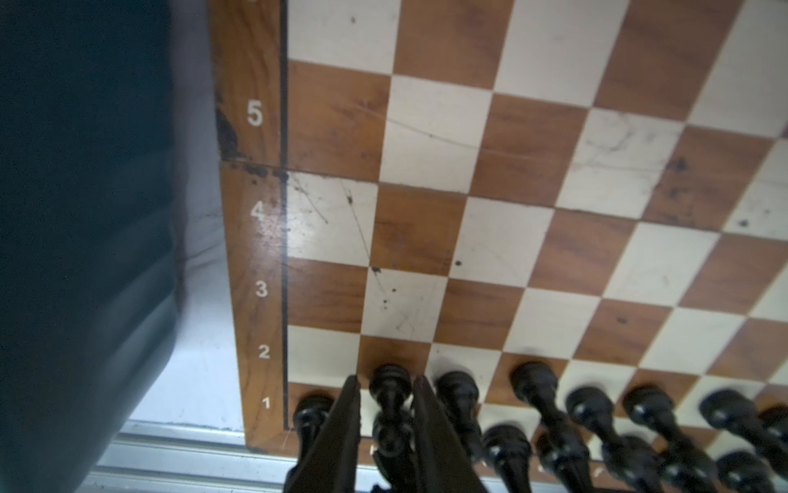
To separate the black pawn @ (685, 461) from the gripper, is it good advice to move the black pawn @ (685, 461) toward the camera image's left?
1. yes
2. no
2
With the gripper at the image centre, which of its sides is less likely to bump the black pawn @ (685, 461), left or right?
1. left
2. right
1
